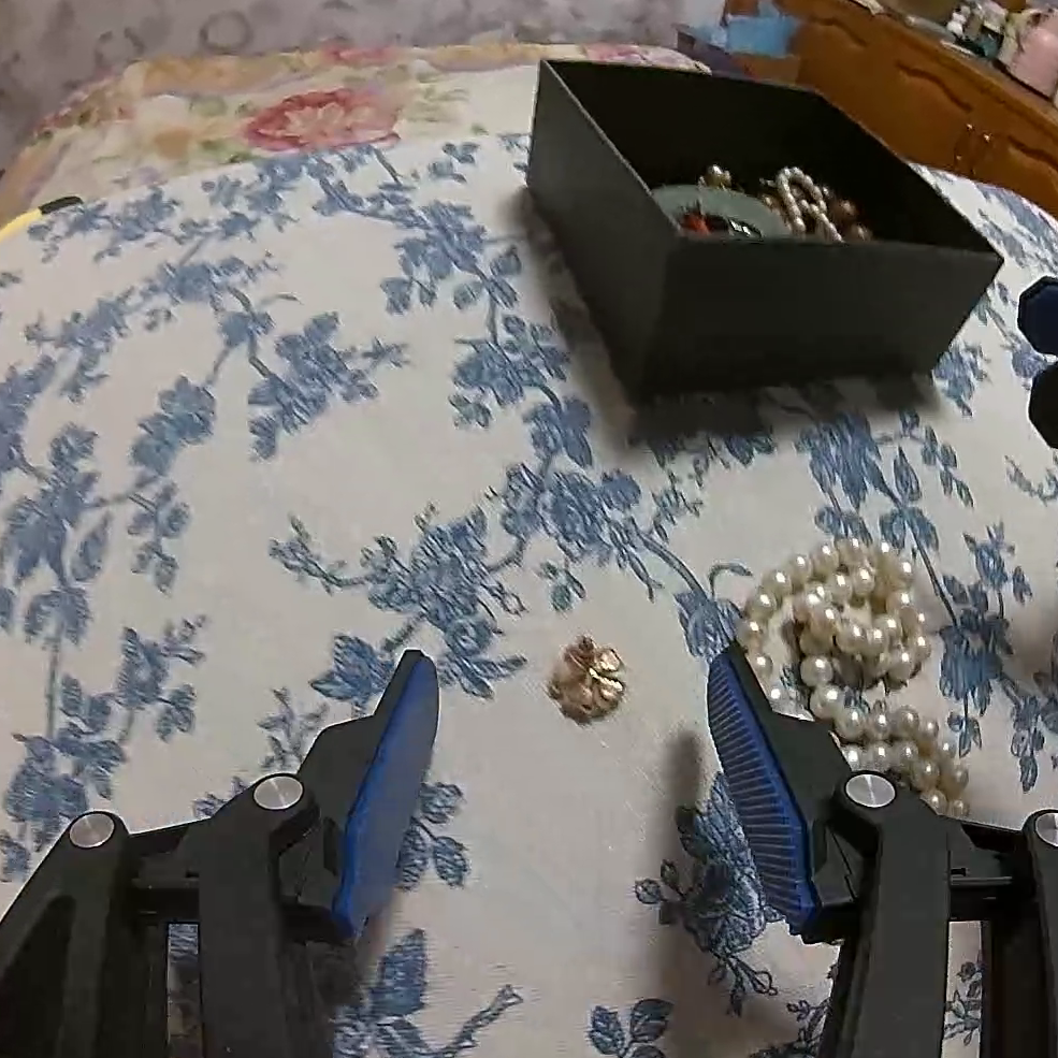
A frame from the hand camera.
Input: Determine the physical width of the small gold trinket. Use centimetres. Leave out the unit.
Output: 1.7
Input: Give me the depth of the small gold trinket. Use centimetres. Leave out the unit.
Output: 13.9
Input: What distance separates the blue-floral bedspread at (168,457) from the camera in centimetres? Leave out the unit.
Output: 15.5
